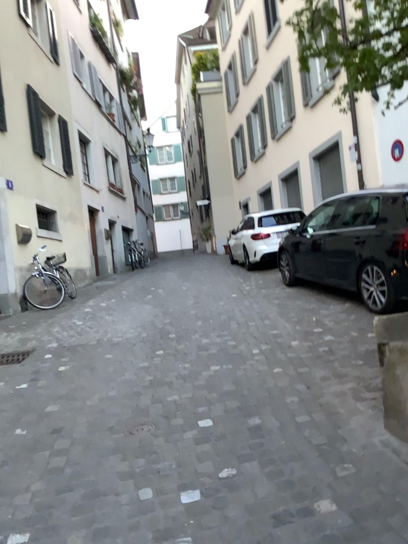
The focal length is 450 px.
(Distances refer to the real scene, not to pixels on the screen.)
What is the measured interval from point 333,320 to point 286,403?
1866 mm

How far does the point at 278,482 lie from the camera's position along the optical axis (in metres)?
2.06

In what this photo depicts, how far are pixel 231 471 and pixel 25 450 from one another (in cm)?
128

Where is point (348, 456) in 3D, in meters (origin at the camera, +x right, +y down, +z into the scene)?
(0.70, 0.92, 2.17)

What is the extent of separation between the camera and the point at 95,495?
7.05ft

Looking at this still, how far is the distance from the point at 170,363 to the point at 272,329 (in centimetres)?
119

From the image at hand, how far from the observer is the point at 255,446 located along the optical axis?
237 centimetres

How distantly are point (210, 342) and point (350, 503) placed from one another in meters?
2.63

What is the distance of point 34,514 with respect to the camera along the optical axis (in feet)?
6.78

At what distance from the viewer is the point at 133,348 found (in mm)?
4516

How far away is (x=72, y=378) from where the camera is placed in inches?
150

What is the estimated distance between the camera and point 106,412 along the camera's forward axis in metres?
3.06

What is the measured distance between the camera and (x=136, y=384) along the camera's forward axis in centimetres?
351

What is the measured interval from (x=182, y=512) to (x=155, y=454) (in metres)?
0.51

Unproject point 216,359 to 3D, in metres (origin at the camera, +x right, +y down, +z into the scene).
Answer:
(0.12, 0.80, 3.89)

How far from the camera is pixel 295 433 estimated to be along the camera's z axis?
2445mm

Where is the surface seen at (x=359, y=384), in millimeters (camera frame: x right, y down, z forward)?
(1020, 775, 2949)
